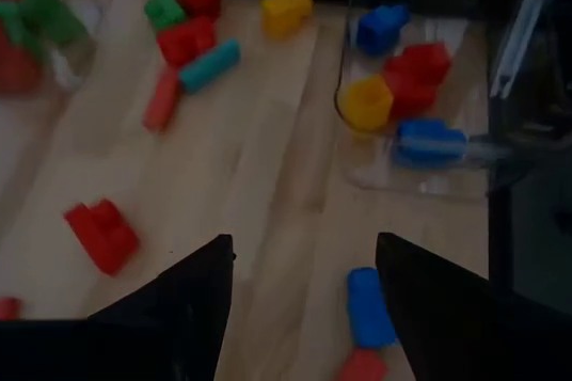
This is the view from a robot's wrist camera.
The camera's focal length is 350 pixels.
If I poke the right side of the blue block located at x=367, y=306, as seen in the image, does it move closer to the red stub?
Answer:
yes
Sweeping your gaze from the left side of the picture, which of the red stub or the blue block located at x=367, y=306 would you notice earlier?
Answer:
the red stub
